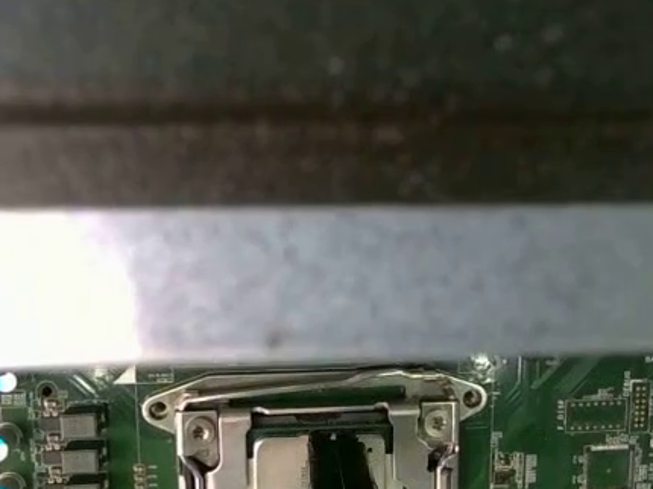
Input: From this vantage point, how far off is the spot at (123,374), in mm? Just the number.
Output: 175
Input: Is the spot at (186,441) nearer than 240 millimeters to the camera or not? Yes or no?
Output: Yes
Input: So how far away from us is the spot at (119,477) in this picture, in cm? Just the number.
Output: 17.7
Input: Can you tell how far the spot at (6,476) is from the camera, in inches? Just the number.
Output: 6.7
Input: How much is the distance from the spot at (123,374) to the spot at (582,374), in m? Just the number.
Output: 0.141
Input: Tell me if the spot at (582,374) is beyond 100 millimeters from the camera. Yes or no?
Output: Yes
